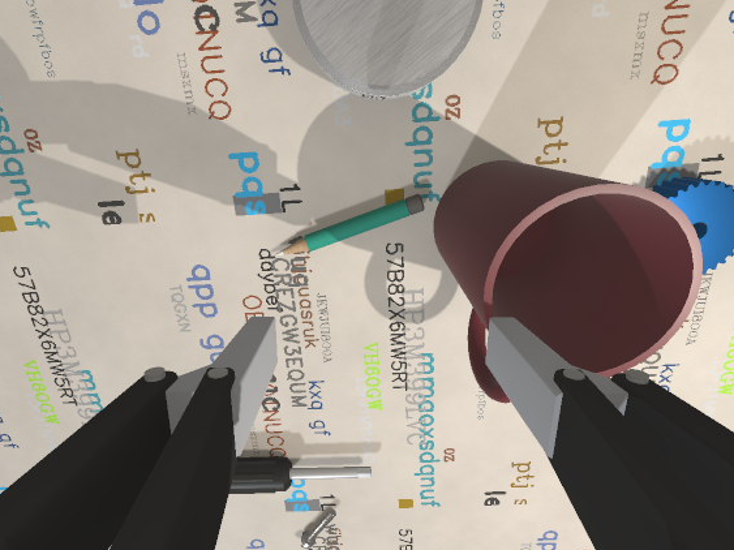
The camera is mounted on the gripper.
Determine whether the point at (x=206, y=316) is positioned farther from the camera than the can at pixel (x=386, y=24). yep
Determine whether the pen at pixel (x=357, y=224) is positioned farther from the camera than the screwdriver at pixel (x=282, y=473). nope
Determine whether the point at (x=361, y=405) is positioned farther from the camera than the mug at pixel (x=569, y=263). yep
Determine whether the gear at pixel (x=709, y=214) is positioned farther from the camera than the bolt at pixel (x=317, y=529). nope
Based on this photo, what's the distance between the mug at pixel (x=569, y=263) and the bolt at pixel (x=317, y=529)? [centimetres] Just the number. 27.2
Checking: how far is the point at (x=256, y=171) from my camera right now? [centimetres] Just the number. 23.9
